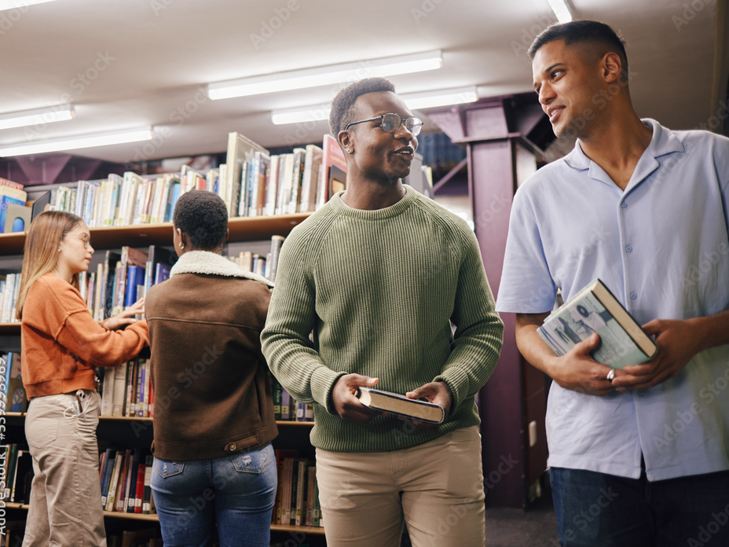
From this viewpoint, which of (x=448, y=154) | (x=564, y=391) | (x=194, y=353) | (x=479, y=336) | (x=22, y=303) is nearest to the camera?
(x=564, y=391)

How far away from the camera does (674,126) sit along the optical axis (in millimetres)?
6408

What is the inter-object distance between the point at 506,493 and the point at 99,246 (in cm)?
359

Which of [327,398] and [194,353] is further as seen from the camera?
[194,353]

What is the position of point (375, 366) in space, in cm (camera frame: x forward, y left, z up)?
(139, -3, -22)

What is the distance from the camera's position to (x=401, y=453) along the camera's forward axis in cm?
135

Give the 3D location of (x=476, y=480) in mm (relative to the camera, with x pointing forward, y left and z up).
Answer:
(1366, -264, -488)

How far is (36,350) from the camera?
8.83 feet

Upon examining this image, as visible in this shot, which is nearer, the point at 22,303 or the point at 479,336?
the point at 479,336

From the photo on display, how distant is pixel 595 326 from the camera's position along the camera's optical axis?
107 centimetres

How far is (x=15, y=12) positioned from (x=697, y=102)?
19.4 ft

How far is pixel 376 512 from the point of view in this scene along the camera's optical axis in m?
1.36

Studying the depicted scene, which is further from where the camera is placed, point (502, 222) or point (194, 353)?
point (502, 222)

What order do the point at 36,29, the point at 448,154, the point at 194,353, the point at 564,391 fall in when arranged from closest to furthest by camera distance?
the point at 564,391
the point at 194,353
the point at 36,29
the point at 448,154

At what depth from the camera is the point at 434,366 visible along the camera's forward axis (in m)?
1.42

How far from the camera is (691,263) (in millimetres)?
1124

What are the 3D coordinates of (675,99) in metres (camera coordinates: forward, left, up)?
(5.61, -3.04, 1.70)

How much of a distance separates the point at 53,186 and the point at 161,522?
9.50 feet

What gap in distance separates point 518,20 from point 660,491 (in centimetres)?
379

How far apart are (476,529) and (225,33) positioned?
3.99 metres

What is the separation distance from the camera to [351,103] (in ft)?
5.27

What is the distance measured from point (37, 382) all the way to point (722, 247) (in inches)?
107

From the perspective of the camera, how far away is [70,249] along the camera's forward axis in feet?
9.42
